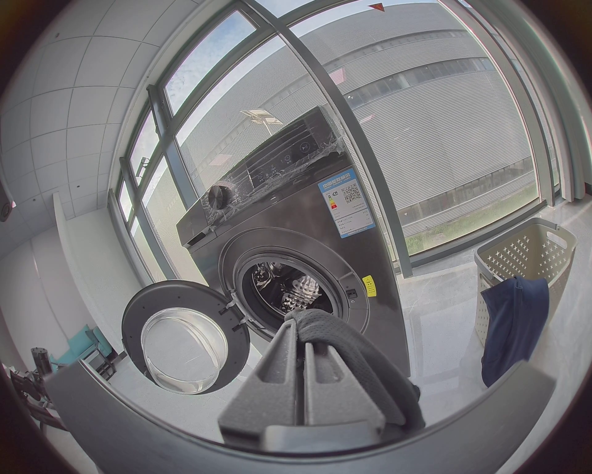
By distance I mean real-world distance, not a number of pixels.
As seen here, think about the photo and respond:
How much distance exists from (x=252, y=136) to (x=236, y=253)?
1.038m

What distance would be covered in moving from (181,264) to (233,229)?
2.201 metres

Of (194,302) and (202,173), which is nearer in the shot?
(194,302)

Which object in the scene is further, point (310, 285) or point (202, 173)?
point (202, 173)

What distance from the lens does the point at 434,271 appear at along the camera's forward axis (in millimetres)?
784

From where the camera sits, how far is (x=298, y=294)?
0.763m

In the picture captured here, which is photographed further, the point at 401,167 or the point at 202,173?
the point at 202,173

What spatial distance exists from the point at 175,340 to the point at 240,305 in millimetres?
244

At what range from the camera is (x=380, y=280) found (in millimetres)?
297

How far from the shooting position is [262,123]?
1.002m

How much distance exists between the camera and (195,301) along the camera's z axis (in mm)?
433

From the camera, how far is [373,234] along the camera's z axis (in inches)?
10.76

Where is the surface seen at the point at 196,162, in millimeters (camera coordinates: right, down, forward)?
(-973, -730, 1337)

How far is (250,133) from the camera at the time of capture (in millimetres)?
1062

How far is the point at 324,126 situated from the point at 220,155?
4.320ft

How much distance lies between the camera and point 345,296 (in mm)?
352

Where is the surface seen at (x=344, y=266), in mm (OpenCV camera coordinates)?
(101, 62, 321)

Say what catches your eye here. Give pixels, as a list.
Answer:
- blue garment (515, 326)
- laundry basket (529, 247)
